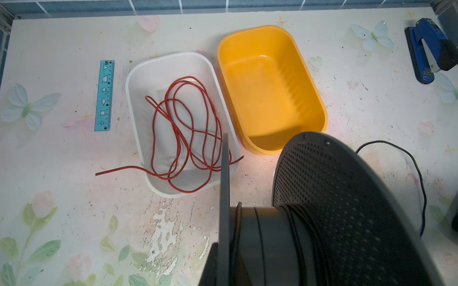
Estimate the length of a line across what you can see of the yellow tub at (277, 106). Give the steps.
Physical size ≈ 17.0 cm
Edge pixels: (229, 102), (310, 74)
Apparent size = √((310 − 229)² + (102 − 74)²) = 86 px
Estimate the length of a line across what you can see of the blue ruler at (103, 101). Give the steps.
Physical size ≈ 16.0 cm
Edge pixels: (101, 130), (107, 60)
Apparent size = √((107 − 101)² + (130 − 60)²) = 70 px
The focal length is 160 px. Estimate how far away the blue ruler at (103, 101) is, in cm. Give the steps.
Depth = focal length × physical size ÷ apparent size = 160 × 16.0 ÷ 70 = 36.6 cm
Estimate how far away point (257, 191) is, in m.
0.328
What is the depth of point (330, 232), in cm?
9.6
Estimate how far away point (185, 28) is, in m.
0.400
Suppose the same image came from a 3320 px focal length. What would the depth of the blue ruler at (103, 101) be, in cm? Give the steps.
Depth = focal length × physical size ÷ apparent size = 3320 × 16.0 ÷ 70 = 758.9 cm
